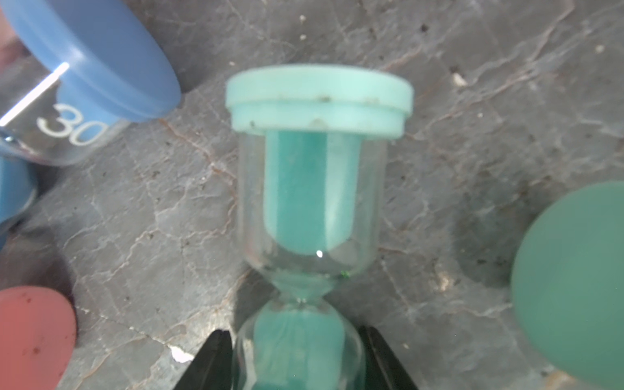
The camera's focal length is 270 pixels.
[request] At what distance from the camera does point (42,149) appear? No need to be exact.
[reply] 0.07 m
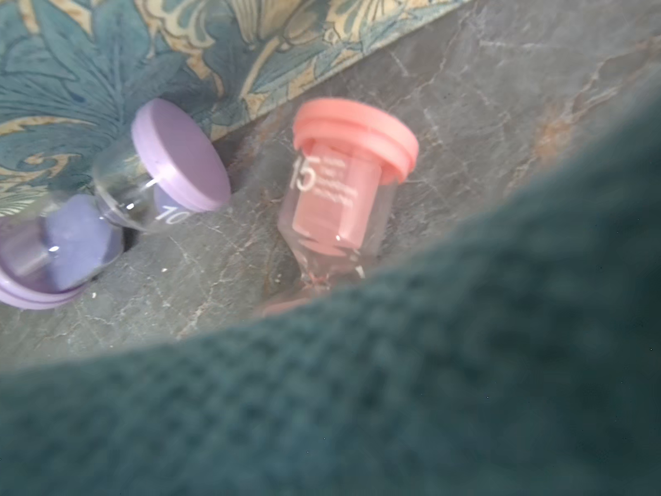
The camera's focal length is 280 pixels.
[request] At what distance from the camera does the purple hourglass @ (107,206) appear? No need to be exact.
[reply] 0.10 m
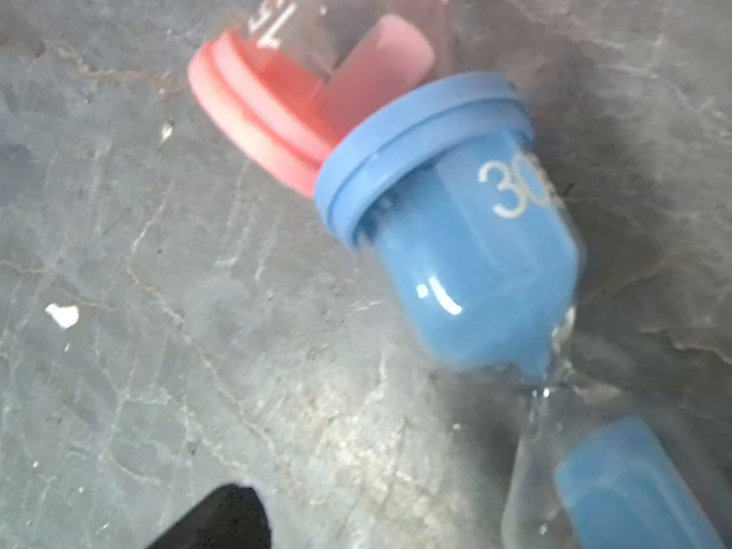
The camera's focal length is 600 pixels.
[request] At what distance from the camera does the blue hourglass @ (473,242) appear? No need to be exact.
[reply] 0.10 m
